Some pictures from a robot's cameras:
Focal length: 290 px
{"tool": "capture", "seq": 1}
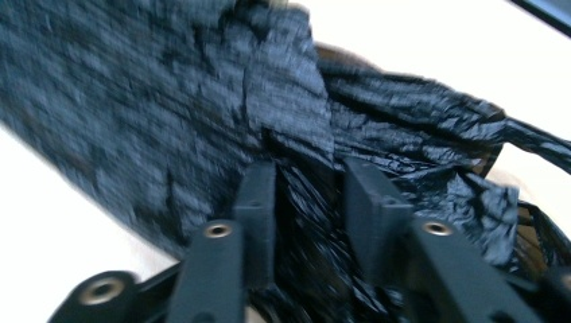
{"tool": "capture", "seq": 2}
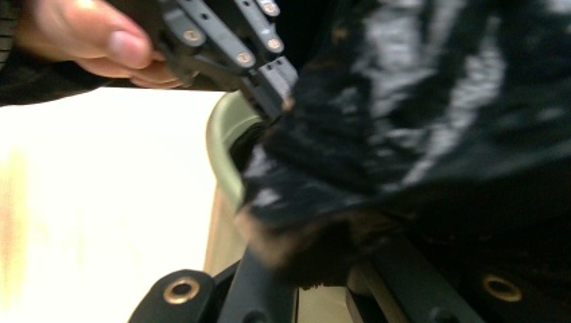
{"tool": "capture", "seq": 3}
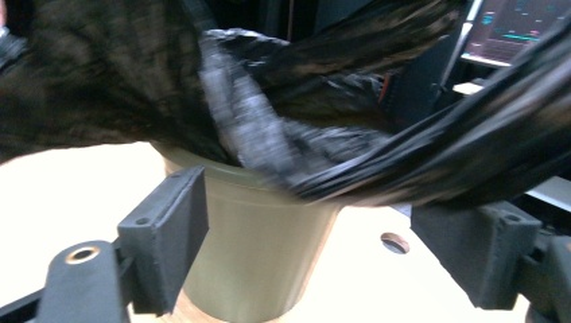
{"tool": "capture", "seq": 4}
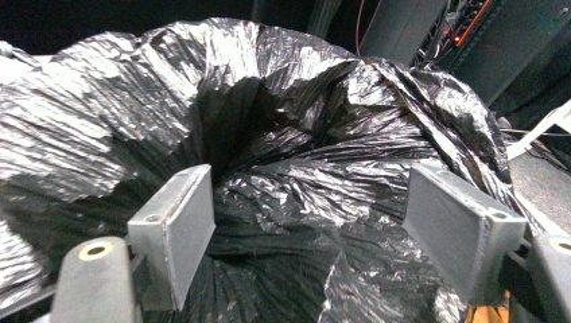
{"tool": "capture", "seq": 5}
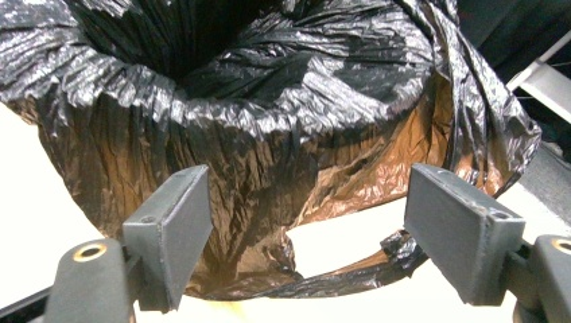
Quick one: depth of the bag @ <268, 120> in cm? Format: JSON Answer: {"value_cm": 10.7}
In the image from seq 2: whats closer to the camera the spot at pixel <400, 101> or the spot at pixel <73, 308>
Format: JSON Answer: {"value": "spot at pixel <400, 101>"}
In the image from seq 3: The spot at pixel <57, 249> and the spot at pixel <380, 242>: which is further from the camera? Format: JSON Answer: {"value": "spot at pixel <380, 242>"}
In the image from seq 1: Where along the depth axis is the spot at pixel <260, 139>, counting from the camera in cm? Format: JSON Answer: {"value_cm": 12.1}
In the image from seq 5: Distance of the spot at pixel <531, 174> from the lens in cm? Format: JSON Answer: {"value_cm": 154.6}
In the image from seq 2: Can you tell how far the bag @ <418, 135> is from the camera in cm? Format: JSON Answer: {"value_cm": 5.2}
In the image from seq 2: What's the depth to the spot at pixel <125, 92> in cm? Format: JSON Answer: {"value_cm": 51.4}
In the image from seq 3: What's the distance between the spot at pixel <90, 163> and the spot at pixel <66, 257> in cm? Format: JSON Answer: {"value_cm": 53.4}
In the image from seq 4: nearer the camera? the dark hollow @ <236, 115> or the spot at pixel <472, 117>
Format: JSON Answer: {"value": "spot at pixel <472, 117>"}
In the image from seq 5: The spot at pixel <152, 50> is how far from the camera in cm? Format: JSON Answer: {"value_cm": 18.3}
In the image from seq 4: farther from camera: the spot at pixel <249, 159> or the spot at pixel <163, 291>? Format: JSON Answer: {"value": "spot at pixel <249, 159>"}
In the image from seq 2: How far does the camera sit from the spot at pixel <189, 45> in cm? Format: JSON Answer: {"value_cm": 12.3}
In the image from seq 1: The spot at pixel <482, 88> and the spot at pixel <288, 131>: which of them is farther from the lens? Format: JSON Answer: {"value": "spot at pixel <482, 88>"}
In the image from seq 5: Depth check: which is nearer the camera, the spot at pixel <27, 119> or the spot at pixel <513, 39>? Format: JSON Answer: {"value": "spot at pixel <27, 119>"}
